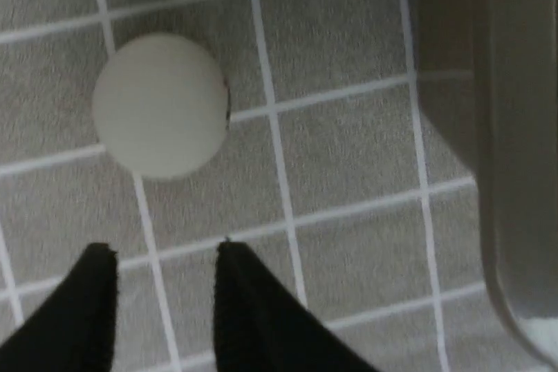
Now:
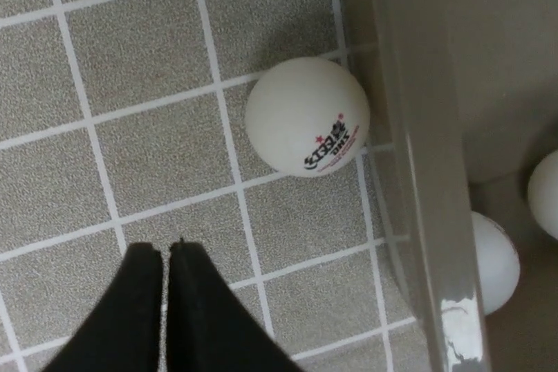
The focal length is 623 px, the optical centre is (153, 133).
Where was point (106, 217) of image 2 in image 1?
[89, 7]
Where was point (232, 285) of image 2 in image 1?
[239, 113]
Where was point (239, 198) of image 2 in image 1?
[251, 0]
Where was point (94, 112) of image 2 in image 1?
out of view
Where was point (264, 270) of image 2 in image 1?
[278, 97]
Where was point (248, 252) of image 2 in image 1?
[260, 71]
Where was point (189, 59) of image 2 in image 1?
out of view
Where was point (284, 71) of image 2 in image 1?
out of view
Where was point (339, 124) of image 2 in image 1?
out of view
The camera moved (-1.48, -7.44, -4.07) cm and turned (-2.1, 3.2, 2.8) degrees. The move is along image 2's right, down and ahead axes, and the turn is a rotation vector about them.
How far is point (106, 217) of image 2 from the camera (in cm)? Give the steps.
Same point in image 1: (89, 7)
Lens distortion: small
Corrected for the turn = (89, 7) rotated by (2.1, -3.2, -2.8) degrees = (46, -14)
Shift in y = -14 - 217 = -231 px
Pixels from centre = -14 - 133 = -147 px
Depth = (focal length · move down - pixels from centre · move ahead) / shift = (623 · (-7.44) - (-147) · (-4.07)) / (-231) = (-4635.12 - 598.29) / (-231) = -5233.41 / (-231) = 22.7 cm
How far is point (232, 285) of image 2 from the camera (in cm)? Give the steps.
Same point in image 1: (239, 113)
Lens distortion: small
Corrected for the turn = (239, 113) rotated by (2.1, -3.2, -2.8) degrees = (202, 87)
Shift in y = 87 - 285 = -198 px
Pixels from centre = 87 - 133 = -46 px
Depth = (focal length · move down - pixels from centre · move ahead) / shift = (623 · (-7.44) - (-46) · (-4.07)) / (-198) = (-4635.12 - 187.22) / (-198) = -4822.34 / (-198) = 24.4 cm
